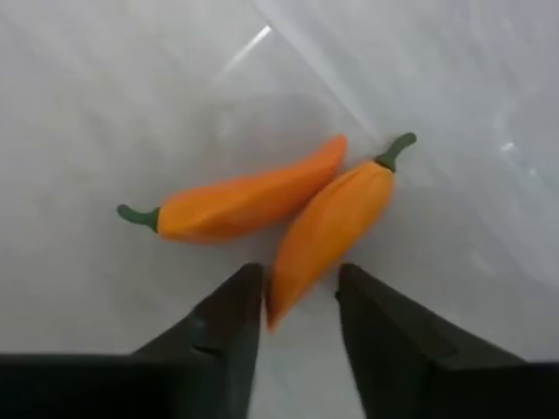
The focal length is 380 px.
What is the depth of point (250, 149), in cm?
9.6
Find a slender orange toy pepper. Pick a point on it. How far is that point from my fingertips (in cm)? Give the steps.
Where the fingertips would meet: at (304, 276), depth ~ 10.9 cm
Slender orange toy pepper: at (219, 211), depth ~ 8.5 cm
Ahead = object depth - fingertip depth = 8.5 - 10.9 = -2.4 cm
Right of the fingertips ~ -2.1 cm
Down from the fingertips ~ -1.9 cm
Straight-line distance = sqrt(ahead**2 + right**2 + down**2) = sqrt((-2.4)**2 + (-2.1)**2 + (-1.9)**2) = 3.7 cm
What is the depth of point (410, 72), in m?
0.093
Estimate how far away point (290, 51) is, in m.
0.092
